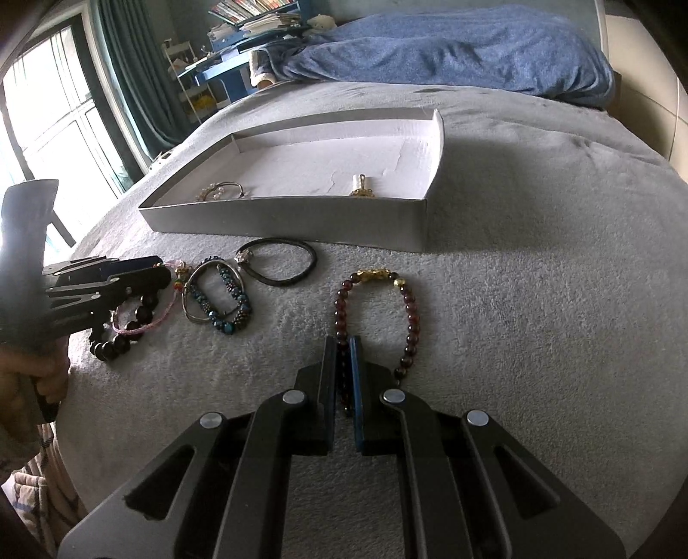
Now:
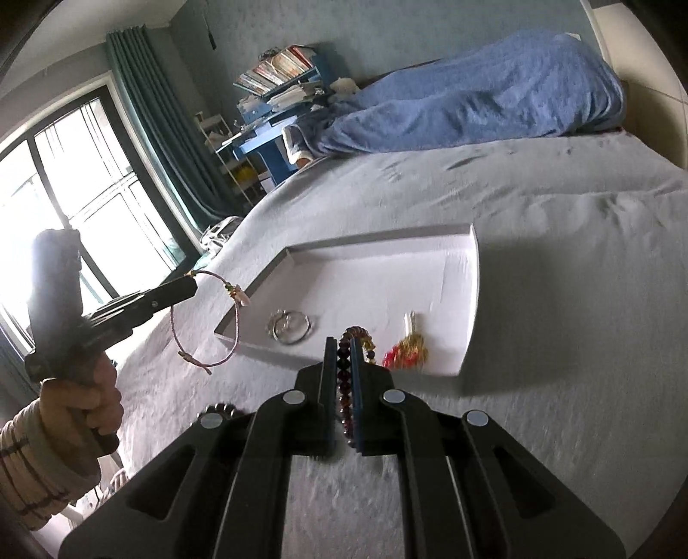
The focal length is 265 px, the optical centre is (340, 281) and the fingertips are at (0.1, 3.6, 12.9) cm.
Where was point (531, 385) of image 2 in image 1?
[512, 250]
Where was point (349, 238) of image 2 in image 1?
[300, 119]
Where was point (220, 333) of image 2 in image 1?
[145, 207]
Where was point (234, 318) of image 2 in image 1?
[162, 197]
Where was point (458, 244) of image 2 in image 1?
[418, 130]
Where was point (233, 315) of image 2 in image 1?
[162, 192]
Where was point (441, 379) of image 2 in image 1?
[397, 212]
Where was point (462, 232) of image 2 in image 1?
[424, 117]
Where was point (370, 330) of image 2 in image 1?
[311, 191]
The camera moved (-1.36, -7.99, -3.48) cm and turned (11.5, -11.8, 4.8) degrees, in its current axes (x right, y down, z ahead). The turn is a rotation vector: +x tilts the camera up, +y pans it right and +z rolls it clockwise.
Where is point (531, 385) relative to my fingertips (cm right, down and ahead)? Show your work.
Same point in image 1: (512, 250)
Lens distortion: too large to triangulate
Estimated depth ≈ 14.6 cm
Right of the camera ≈ 14.1 cm
Down from the camera ≈ 7.7 cm
Offset = (right, down, depth) − fingertips = (14.1, 7.7, 14.6) − (0.1, 3.6, 12.9) = (14.0, 4.1, 1.7) cm
Between the fingers? no
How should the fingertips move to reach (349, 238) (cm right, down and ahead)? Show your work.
Same point in image 1: (300, 119)
Lens distortion: too large to triangulate
Estimated depth ≈ 36.3 cm
Right of the camera = (x − centre x) × depth ÷ focal length = (349 − 340) × 36.3 ÷ 265 = 1.2 cm
Down from the camera = (y − centre y) × depth ÷ focal length = (238 − 281) × 36.3 ÷ 265 = -5.9 cm
Offset = (right, down, depth) − fingertips = (1.2, -5.9, 36.3) − (0.1, 3.6, 12.9) = (1.1, -9.5, 23.4) cm
Between the fingers? no
